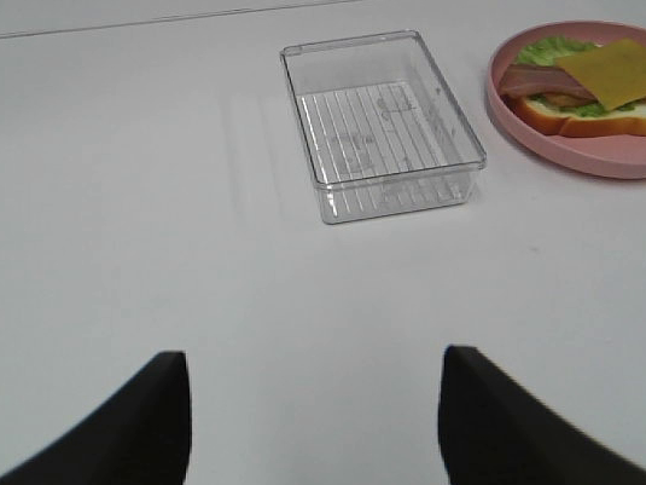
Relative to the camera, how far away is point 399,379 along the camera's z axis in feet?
1.278

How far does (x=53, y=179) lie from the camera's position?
0.512 m

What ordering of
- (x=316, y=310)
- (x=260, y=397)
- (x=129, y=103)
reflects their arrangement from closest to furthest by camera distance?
(x=260, y=397) < (x=316, y=310) < (x=129, y=103)

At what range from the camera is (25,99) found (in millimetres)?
583

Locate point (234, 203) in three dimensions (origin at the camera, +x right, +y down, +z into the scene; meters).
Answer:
(-0.073, -0.032, 0.492)

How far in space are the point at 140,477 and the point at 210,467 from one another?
0.931ft

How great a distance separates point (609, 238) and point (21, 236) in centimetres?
45.8

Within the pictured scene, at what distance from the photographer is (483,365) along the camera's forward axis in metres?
0.109

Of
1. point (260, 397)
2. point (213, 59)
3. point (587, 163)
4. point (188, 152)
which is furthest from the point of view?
point (213, 59)

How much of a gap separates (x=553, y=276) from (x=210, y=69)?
0.391 m

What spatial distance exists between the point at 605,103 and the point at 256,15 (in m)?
0.386

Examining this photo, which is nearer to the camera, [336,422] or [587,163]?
[336,422]

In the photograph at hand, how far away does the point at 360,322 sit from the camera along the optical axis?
1.371 feet

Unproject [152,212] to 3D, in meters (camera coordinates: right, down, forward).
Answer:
(-0.140, -0.025, 0.486)

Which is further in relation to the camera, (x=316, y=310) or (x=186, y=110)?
(x=186, y=110)

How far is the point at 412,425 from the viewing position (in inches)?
14.56

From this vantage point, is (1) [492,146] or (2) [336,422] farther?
(1) [492,146]

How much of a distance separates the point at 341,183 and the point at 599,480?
1.244 ft

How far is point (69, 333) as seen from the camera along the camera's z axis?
0.413m

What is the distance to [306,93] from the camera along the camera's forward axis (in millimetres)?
587

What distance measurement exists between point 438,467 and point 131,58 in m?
0.504

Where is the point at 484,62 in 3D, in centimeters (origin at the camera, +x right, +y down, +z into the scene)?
(16.7, -18.6, 61.9)

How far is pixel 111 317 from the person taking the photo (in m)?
0.422
